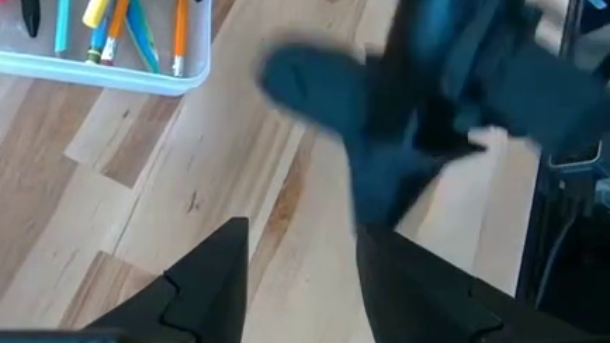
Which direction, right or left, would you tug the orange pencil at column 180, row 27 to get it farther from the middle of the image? left
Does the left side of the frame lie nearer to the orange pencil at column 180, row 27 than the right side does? yes
